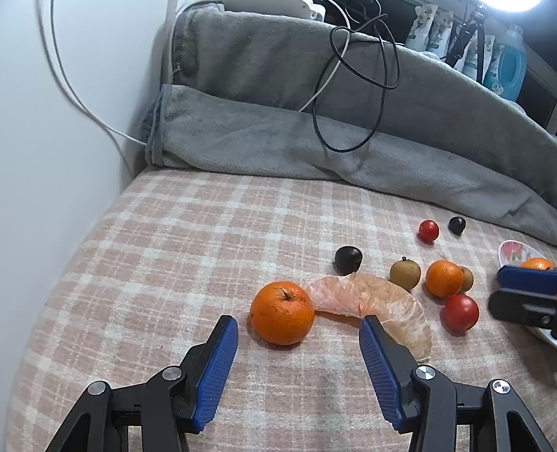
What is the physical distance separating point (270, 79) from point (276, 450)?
378 mm

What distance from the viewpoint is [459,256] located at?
0.869 ft

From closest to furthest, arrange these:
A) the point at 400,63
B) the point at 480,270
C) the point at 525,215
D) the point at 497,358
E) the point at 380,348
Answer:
1. the point at 380,348
2. the point at 497,358
3. the point at 480,270
4. the point at 400,63
5. the point at 525,215

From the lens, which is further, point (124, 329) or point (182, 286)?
point (182, 286)

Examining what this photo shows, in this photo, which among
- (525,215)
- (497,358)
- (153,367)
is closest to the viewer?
(153,367)

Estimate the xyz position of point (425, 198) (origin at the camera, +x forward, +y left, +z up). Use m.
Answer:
(0.339, -0.207, 0.043)

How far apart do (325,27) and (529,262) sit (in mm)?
362

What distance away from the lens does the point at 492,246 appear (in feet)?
0.966

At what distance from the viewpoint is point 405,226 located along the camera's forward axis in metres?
0.289

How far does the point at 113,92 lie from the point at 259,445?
1.080 feet

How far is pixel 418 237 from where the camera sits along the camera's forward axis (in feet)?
0.914

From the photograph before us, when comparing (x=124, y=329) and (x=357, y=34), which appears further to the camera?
(x=357, y=34)

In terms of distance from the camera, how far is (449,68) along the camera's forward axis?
0.901ft

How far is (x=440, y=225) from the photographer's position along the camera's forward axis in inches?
12.15

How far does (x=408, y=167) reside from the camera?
1.054 feet

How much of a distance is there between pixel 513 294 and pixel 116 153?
0.378 m

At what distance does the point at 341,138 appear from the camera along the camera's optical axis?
0.323m

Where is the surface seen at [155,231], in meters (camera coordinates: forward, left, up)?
(0.226, 0.112, -0.003)

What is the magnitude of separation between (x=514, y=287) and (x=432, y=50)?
0.741 m

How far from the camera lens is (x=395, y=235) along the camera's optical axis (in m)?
0.273

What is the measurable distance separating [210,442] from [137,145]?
0.332m

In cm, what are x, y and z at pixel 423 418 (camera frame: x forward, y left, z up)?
(5.0, -3.8, -5.1)

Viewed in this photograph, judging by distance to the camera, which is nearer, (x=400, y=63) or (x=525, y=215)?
(x=400, y=63)
